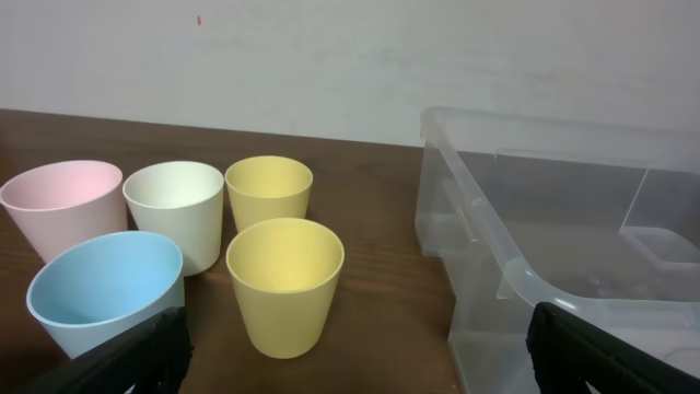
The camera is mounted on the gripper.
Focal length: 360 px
Q: Ignoring left-right and up-down, how far ahead of the fingers along the tool axis is the pale white cup at (x=173, y=190)?
A) 45.0 cm
B) 22.3 cm
C) 90.7 cm
D) 182.9 cm
A: B
Q: Horizontal alignment with the container at (x=558, y=213) requires moving which way, left or right?
A) left
B) right
A: B
Q: For alignment with the pale white cup at (x=173, y=190), would you move the gripper left or right?
A) left
B) right
A: A
Q: how far sideways is the yellow cup at (x=286, y=255) from the tool tip
A) left by 5.1 cm
B) right by 5.1 cm
A: A
Q: In gripper-forward terms, how far away is the container at (x=558, y=213) from the tips?
A) 63.8 cm
B) 8.2 cm
C) 32.2 cm
D) 16.2 cm
A: C
Q: Along the direction of approach, how far does the yellow cup at (x=286, y=255) lie ahead of the tips?
A) 52.6 cm
B) 23.3 cm
C) 15.5 cm
D) 35.0 cm
A: C
